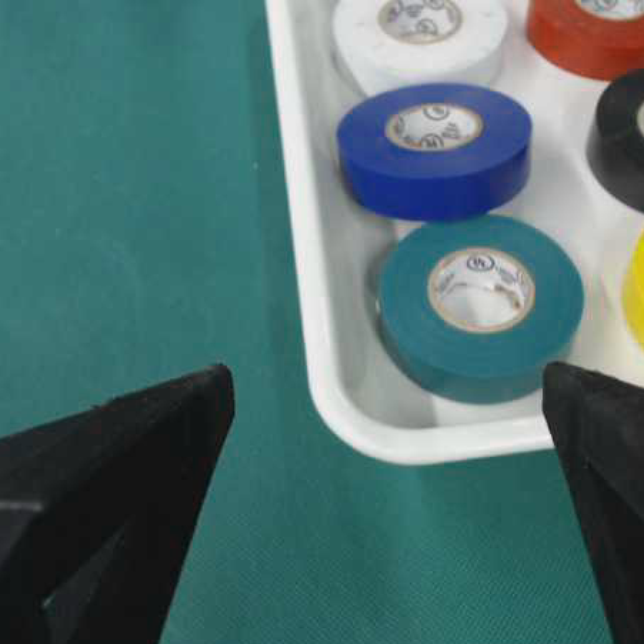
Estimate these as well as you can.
> Is the teal roll located at <481, 299>'s width under 10 cm? True or false?
True.
> Camera-to-white roll located at <396, 43> range? Roughly is fine.
39 cm.
> Depth to the teal roll located at <481, 299>, please. Roughly is fine.
34 cm.
